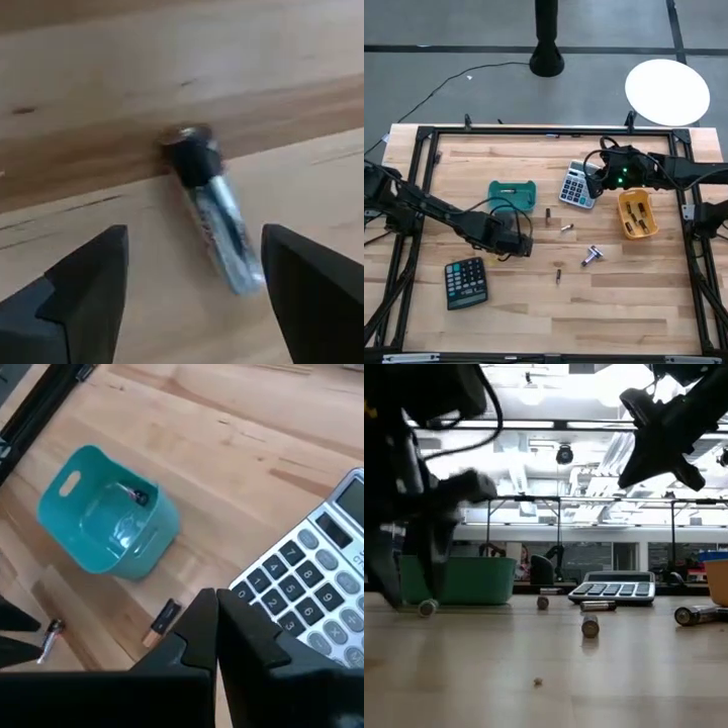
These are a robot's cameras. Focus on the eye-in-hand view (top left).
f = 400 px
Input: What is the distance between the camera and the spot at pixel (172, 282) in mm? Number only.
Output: 124
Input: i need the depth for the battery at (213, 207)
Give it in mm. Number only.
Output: 113
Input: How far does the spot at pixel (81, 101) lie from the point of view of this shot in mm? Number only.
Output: 103
